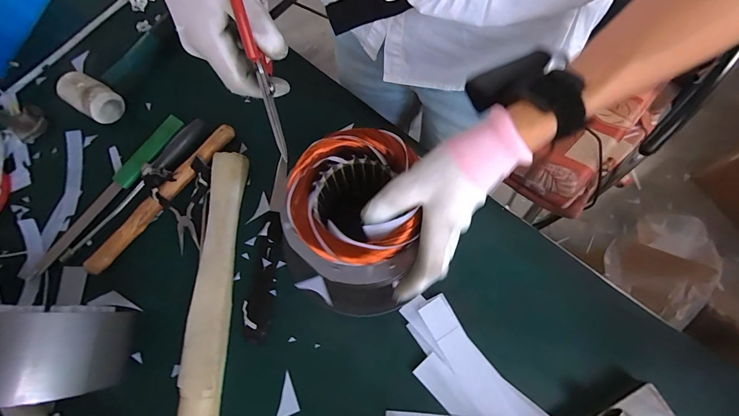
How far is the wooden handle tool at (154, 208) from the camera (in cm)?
44.2
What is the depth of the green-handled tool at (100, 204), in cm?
44.9
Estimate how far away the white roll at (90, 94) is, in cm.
47.2
